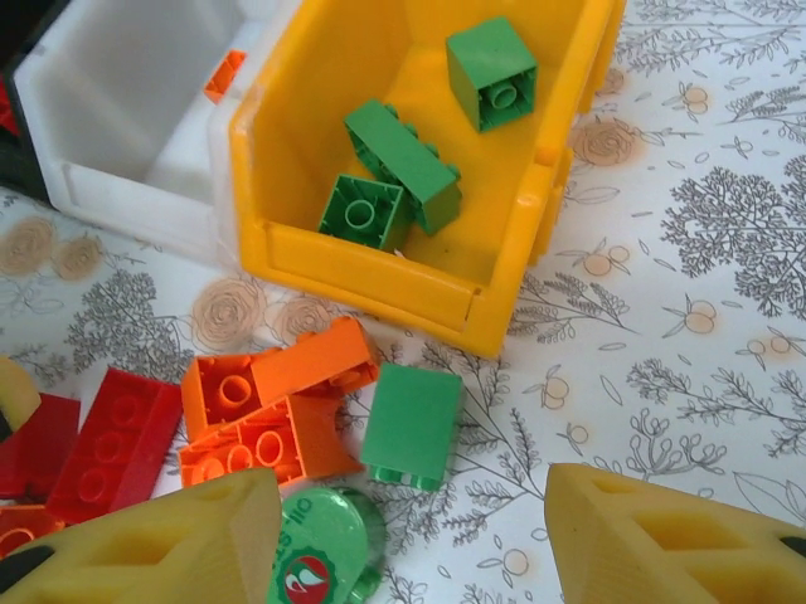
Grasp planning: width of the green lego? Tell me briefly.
Maybe 3.2 centimeters.

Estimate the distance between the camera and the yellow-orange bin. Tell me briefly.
It's roughly 19.5 centimeters from the lens.

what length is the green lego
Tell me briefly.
around 4.7 centimeters

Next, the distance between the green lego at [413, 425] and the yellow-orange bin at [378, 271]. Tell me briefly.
Around 6.1 centimeters, point to point.

